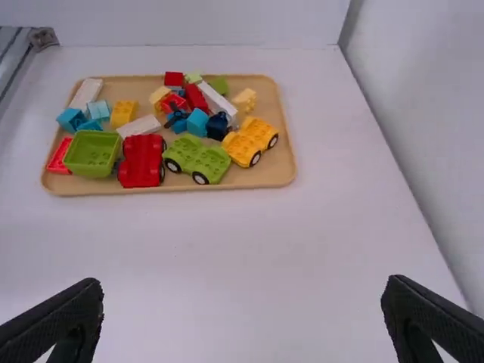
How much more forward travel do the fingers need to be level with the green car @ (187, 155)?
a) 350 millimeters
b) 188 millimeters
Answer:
a) 350 millimeters
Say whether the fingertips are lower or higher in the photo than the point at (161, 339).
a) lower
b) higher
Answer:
b) higher
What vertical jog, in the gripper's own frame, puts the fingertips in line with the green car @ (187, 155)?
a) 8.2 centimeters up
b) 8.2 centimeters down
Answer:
b) 8.2 centimeters down
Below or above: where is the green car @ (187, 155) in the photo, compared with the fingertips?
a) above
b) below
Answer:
a) above
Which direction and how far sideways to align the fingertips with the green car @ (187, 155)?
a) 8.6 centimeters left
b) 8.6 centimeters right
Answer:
a) 8.6 centimeters left
